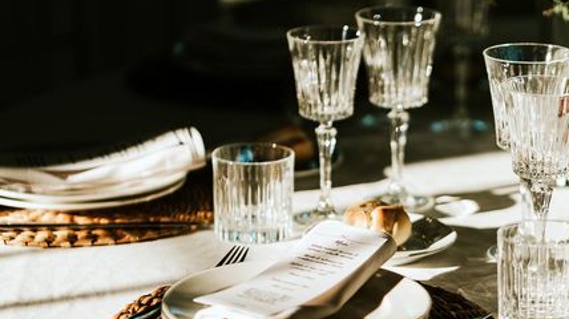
Operator: Edge to edge, how wide is the crystal wine glass at 520,67? (Unit: centimeters) Leave out the unit.
Robot: 8
Operator: Compute the real length of the crystal wine glass at 520,67. (Unit: centimeters) Leave out the unit.
Robot: 22
Operator: The tall stemmed goblet at 398,77, length end to end? (Unit: centimeters) Leave out the unit.
Robot: 21
